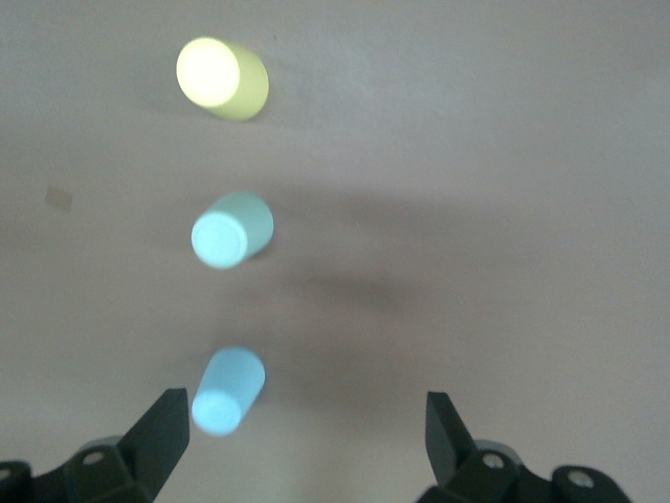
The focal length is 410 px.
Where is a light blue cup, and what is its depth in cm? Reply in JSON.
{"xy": [236, 227], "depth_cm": 38.4}
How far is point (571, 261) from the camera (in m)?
0.468
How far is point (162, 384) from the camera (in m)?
0.540
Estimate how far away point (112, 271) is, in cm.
49.7
